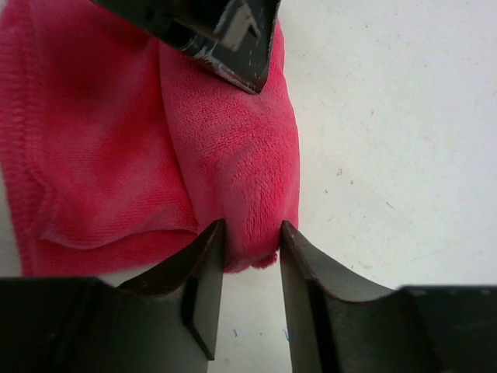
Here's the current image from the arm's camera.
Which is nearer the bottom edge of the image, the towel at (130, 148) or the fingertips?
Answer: The fingertips are closer to the bottom edge than the towel at (130, 148).
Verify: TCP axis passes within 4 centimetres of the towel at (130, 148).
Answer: no
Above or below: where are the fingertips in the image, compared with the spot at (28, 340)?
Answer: In the image, the fingertips are above the spot at (28, 340).
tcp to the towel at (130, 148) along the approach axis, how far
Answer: Still 4.2 centimetres.
